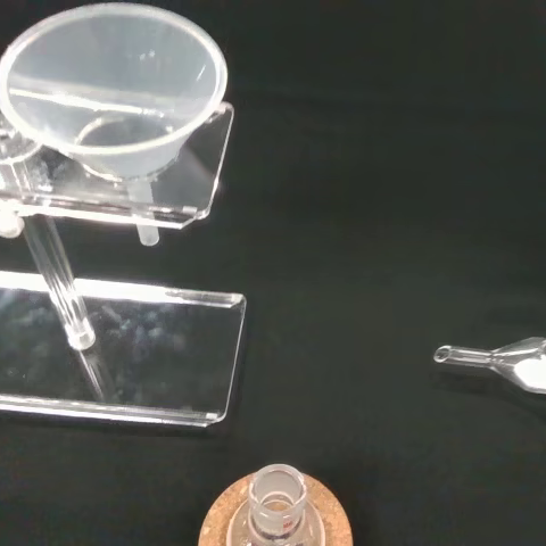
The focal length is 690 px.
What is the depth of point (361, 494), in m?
0.402
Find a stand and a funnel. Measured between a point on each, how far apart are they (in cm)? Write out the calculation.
Stand: at (52, 344), depth ≈ 45.1 cm
Funnel: at (110, 84), depth ≈ 31.4 cm
Difference across the image ≈ 15.2 cm
Depth difference = 45.1 − 31.4 = 13.7 cm
Distance = √(difference across the image² + depth difference²) = √(15.2² + 13.7²) = 20.5 cm
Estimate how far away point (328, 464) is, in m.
0.412
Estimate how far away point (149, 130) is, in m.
0.311
